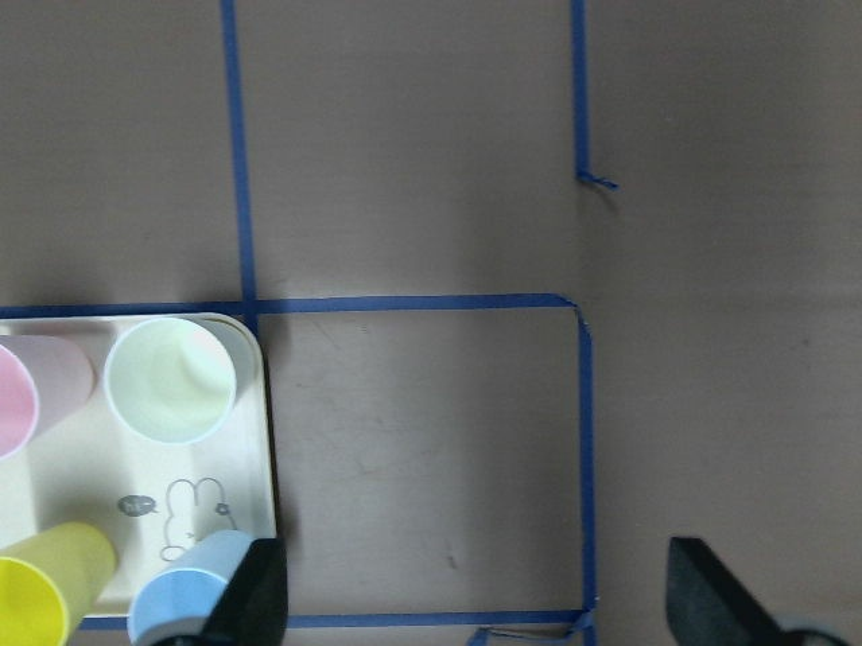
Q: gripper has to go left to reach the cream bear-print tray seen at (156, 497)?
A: Yes.
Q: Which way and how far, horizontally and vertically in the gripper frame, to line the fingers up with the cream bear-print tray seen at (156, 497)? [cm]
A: 21.7 cm to the left / 10.1 cm down.
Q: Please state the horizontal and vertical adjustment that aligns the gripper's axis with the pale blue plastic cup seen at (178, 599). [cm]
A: 18.2 cm to the left / 14.9 cm down.
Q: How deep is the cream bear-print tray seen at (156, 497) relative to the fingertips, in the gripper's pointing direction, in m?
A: 0.290 m.
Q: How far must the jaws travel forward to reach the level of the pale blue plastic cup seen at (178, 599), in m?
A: 0.236 m.
